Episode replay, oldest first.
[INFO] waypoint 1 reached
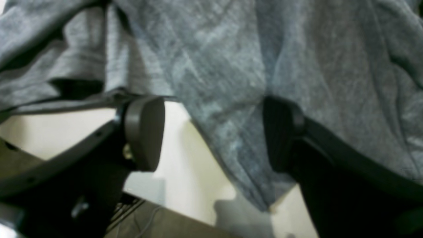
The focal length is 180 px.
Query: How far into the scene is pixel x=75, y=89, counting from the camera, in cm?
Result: Approximately 16.5 centimeters
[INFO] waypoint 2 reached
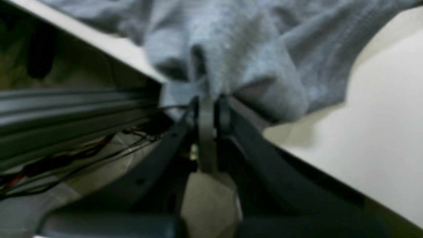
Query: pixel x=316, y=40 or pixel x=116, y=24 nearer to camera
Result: Pixel x=316, y=40
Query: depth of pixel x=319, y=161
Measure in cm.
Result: Approximately 15.5 centimeters
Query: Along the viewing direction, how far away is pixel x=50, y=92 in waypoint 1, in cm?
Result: Approximately 15.9 centimeters
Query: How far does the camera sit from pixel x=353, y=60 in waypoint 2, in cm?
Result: Approximately 14.8 centimeters
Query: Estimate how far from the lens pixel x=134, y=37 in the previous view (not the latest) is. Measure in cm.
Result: Approximately 15.9 centimeters
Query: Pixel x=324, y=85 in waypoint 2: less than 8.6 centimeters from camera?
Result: No
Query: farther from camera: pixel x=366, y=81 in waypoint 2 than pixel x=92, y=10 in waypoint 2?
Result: No
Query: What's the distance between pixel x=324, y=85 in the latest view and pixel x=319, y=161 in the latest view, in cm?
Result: Approximately 6.5 centimeters
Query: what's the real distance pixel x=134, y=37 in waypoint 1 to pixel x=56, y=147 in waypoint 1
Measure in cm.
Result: Approximately 12.7 centimeters
